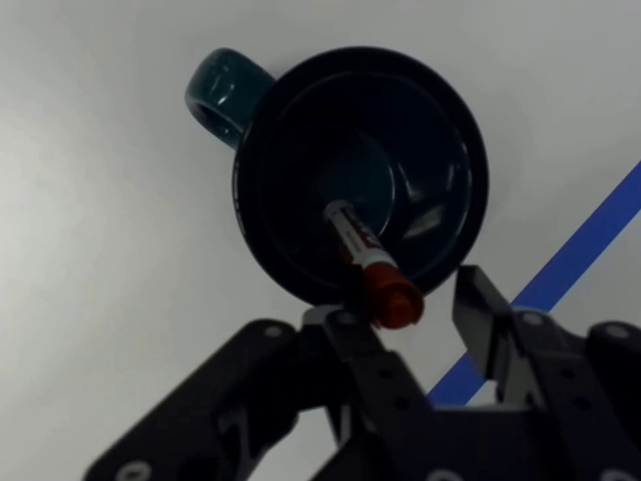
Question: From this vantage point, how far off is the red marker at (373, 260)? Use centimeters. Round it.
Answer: 18

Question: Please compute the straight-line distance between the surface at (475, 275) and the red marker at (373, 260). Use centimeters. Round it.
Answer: 4

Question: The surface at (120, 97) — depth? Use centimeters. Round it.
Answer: 25

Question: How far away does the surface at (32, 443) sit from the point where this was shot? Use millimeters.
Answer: 252

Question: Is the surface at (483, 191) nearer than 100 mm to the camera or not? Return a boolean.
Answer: false

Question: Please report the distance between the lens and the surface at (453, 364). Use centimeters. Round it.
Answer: 30

